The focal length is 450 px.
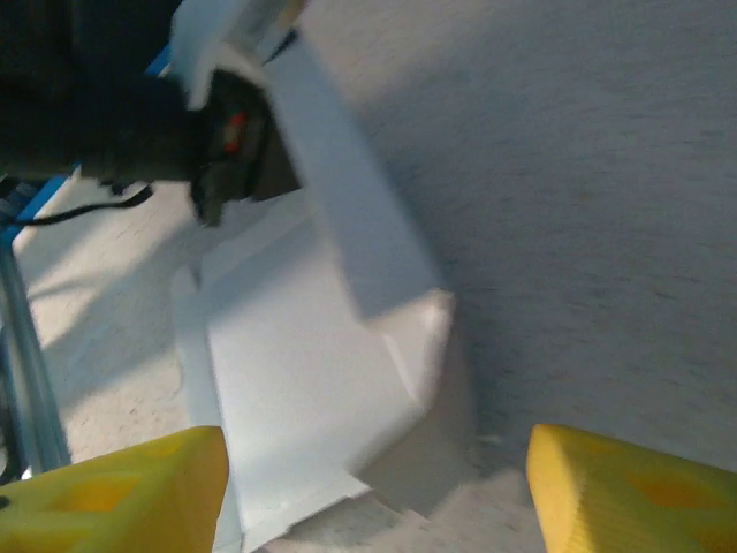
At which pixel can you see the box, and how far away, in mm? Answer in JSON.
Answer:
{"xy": [299, 392], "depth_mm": 291}

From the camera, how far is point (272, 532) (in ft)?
0.853

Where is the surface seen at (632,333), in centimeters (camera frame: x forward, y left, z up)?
(21.7, -12.7, -2.5)

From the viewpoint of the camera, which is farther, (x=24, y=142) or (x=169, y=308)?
(x=169, y=308)

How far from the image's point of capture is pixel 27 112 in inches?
7.44

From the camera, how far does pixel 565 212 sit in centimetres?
25.8

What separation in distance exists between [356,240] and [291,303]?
0.183 metres

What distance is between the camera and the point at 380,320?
0.443 ft

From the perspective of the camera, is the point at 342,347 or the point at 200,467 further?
the point at 342,347

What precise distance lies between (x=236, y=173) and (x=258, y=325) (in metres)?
0.131

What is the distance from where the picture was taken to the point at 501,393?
234 millimetres

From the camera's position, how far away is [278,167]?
0.270m

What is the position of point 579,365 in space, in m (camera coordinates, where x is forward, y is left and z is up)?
(0.222, -0.104, -0.042)

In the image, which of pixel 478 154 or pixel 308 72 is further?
pixel 478 154

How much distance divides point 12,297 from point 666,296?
0.646 metres

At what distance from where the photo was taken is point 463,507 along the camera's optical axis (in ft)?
0.723

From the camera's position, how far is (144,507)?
6.3 centimetres

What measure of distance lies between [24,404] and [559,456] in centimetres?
50.9
